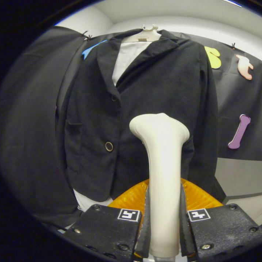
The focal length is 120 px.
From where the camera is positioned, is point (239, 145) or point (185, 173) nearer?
point (185, 173)

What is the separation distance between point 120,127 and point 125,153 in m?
0.07

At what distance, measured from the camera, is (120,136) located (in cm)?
26.9

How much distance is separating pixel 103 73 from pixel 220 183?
0.45 m

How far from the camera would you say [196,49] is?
0.790 ft

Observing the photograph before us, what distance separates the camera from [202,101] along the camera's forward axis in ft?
0.79

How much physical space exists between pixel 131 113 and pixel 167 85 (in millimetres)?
112

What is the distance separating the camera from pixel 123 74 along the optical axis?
0.887ft

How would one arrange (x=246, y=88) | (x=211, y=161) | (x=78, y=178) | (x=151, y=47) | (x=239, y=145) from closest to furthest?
(x=211, y=161) → (x=151, y=47) → (x=78, y=178) → (x=246, y=88) → (x=239, y=145)

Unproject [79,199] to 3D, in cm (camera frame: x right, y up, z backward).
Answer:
(-20.1, -25.4, -31.6)

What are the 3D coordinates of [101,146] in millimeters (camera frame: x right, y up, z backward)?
(-73, -41, -281)

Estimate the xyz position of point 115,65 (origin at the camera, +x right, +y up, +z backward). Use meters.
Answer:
(-0.060, 0.208, -0.291)

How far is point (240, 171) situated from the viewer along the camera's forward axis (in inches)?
10.50

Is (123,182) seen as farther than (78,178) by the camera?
No

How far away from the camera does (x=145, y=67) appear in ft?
0.84

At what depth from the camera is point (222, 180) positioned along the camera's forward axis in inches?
9.03

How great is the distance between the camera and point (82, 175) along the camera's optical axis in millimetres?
296

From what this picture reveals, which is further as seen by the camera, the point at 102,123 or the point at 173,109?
the point at 102,123

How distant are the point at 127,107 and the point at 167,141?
0.543 feet

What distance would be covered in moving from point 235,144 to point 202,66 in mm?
758

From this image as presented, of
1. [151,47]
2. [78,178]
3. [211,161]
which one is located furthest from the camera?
[78,178]

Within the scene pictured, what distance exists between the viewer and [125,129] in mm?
266

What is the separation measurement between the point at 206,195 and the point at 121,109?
0.24 metres
